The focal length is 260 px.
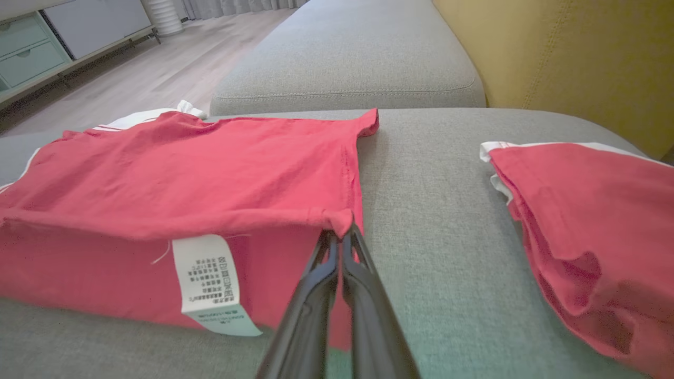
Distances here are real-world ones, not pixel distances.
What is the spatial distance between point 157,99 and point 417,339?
180.1 cm

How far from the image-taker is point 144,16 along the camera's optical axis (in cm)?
222.0

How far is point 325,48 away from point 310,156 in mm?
431

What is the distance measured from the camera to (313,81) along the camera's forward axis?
1.568 ft

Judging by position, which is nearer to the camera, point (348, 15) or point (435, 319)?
point (435, 319)

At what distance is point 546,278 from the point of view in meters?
0.131

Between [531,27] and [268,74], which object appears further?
[268,74]

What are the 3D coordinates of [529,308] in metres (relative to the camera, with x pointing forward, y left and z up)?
(0.143, -0.109, -0.055)

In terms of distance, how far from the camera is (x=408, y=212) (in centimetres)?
19.3

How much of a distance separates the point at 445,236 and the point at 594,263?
0.078 metres

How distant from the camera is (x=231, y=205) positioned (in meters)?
0.187

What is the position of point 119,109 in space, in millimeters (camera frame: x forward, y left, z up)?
(1403, 1215, 562)

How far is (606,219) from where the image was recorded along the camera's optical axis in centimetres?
13.1

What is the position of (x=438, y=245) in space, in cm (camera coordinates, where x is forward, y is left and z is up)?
(17.3, -6.8, -2.3)

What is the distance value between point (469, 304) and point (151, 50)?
312.3cm

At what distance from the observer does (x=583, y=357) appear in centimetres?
12.5

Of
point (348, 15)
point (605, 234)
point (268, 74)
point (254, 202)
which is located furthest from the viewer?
point (348, 15)

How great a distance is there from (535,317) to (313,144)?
20.8 cm

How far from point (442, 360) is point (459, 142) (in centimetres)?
20.2

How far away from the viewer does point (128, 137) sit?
11.17 inches

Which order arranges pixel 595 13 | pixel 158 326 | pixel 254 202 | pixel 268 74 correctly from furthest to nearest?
pixel 268 74 → pixel 595 13 → pixel 254 202 → pixel 158 326

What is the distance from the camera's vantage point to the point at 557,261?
130 millimetres

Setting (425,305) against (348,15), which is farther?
(348,15)
